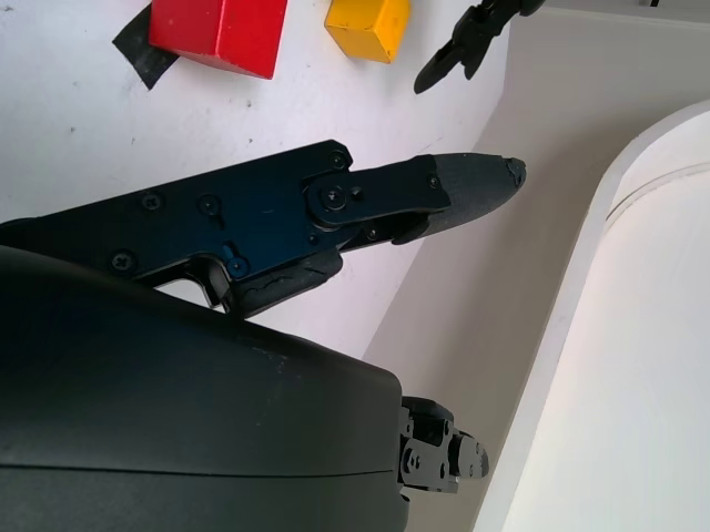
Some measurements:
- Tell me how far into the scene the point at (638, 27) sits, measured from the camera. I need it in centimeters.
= 104.8
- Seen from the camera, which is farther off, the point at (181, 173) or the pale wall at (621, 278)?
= pale wall at (621, 278)
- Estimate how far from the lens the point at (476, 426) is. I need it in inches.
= 26.5
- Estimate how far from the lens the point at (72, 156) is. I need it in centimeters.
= 20.5
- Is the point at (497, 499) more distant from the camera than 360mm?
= Yep.
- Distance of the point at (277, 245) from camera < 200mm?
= Yep.
